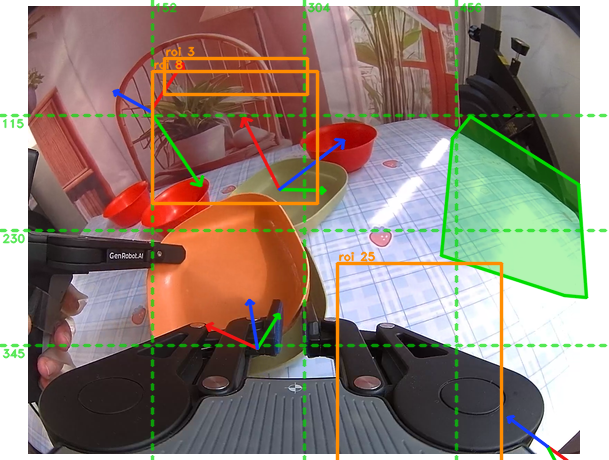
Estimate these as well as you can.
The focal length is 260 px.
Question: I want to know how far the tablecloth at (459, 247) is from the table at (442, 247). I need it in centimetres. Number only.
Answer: 2.0

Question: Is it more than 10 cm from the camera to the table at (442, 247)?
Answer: Yes

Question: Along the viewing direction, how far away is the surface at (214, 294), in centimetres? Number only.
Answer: 19.6

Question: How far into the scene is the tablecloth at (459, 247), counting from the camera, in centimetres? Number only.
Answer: 22.9

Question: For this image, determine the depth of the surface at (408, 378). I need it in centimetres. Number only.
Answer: 5.5

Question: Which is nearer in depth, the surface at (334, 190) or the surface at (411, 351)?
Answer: surface at (411, 351)

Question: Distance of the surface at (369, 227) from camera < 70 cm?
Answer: Yes

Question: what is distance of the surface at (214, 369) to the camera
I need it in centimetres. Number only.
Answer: 6.1

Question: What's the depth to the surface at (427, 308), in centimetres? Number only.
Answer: 19.7

